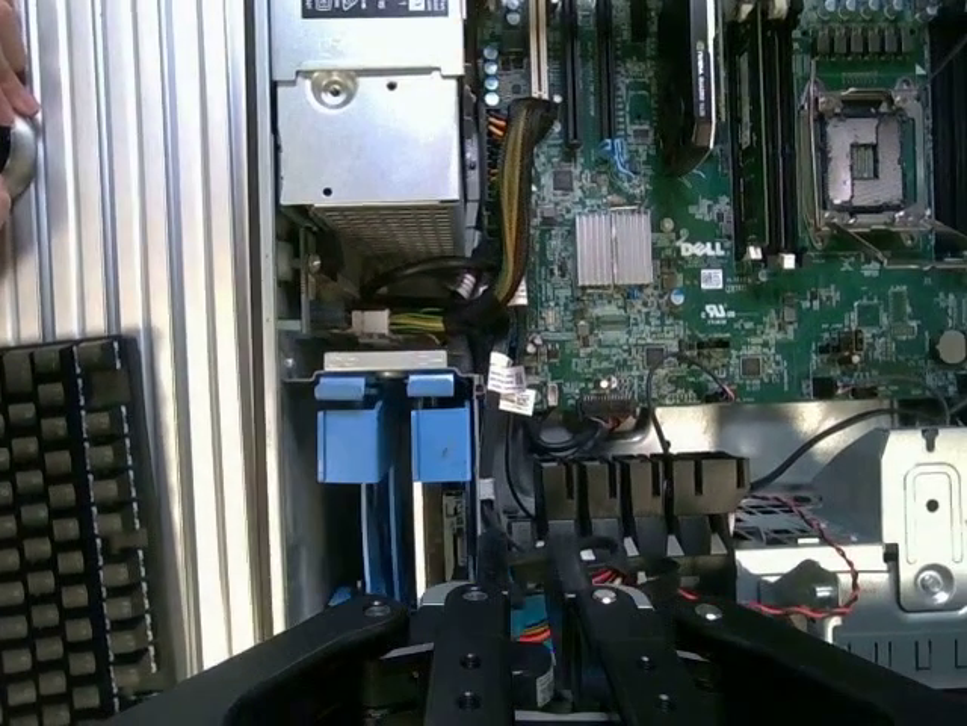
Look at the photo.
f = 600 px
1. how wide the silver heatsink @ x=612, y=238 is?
4.2cm
